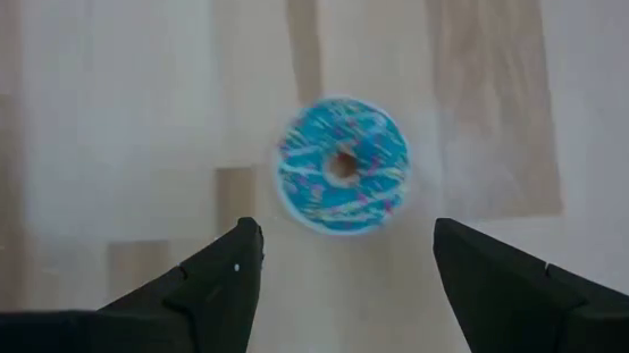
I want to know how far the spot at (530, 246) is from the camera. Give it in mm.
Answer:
142 millimetres
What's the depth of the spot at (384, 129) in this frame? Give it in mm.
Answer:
127 millimetres
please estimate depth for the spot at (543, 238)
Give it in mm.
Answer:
142 millimetres
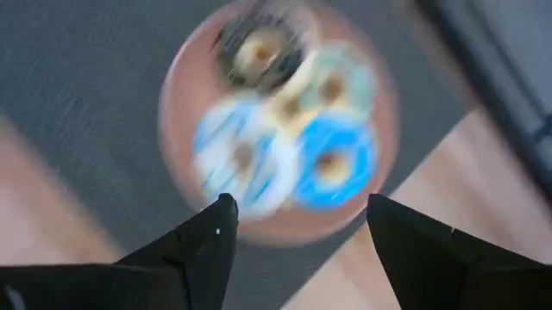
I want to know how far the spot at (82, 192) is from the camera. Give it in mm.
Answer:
206 millimetres
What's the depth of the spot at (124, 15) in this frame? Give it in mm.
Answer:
227 millimetres
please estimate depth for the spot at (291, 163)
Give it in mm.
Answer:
177 millimetres
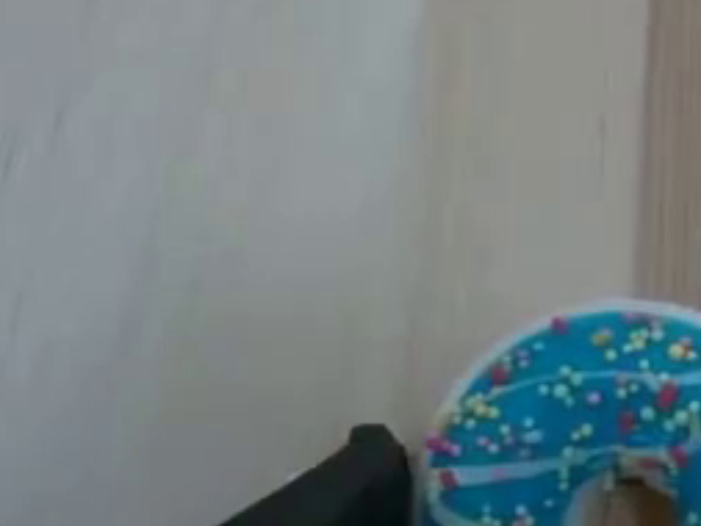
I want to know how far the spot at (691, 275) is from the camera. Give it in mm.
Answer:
110 millimetres
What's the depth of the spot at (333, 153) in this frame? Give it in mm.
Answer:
128 millimetres
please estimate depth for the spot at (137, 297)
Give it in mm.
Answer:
130 millimetres
